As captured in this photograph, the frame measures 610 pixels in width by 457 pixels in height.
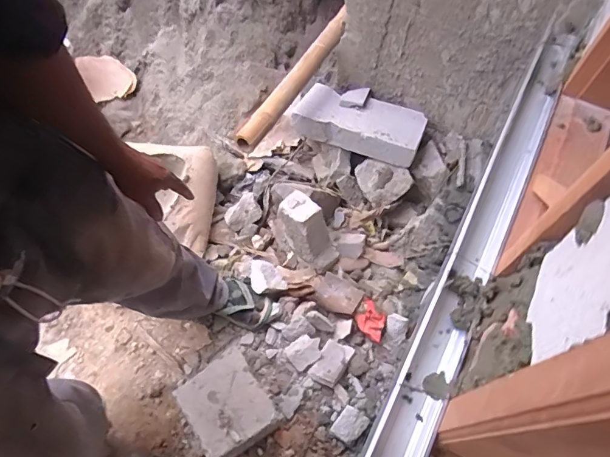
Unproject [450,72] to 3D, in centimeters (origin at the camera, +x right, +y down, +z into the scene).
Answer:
(39.3, -42.1, 120.4)

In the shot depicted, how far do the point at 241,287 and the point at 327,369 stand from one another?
31.0cm

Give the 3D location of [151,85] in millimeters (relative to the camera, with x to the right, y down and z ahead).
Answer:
(-540, -505, 1578)

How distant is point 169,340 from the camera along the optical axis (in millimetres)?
1167

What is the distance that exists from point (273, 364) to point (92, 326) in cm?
49.8

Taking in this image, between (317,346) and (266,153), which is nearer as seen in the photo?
(317,346)

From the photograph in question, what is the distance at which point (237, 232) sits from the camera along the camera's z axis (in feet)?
4.309

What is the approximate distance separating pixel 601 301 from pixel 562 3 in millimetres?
841

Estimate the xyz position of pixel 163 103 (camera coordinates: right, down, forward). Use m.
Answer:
(-0.491, -0.433, 1.552)

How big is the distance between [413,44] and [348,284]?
664 millimetres

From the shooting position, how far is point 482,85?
1195mm

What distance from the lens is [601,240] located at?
16.64 inches

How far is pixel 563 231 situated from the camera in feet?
1.701

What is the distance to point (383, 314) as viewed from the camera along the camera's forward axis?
115.8cm

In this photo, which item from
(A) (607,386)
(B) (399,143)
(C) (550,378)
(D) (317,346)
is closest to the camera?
(A) (607,386)

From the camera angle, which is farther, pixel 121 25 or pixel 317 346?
pixel 121 25

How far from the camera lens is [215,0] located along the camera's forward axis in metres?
1.351

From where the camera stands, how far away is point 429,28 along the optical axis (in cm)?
113.0

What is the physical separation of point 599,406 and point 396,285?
0.946m

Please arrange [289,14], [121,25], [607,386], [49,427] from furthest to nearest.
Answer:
[121,25] > [289,14] > [49,427] > [607,386]

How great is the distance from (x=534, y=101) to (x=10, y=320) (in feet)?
3.119

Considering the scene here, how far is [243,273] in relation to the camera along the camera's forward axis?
4.030 ft

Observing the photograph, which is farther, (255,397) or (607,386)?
(255,397)
